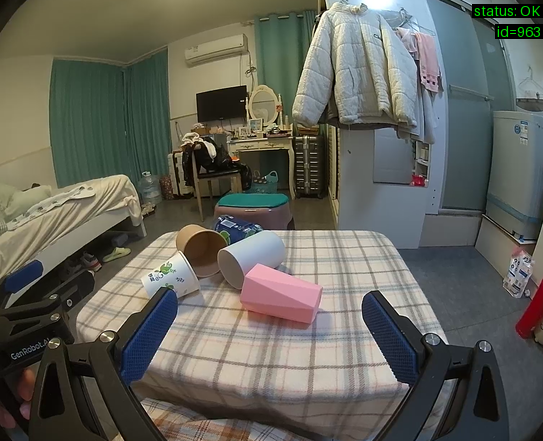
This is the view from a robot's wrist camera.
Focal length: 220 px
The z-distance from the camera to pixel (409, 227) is 1.3 meters.
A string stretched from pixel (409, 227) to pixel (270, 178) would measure 1.4 meters.
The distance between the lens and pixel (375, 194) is 1.2 meters.
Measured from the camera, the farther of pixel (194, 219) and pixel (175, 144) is pixel (175, 144).
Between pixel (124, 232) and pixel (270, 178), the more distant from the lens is pixel (270, 178).
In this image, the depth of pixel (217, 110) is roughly 2.7 meters.
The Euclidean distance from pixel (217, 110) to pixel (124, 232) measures 1.9 meters.
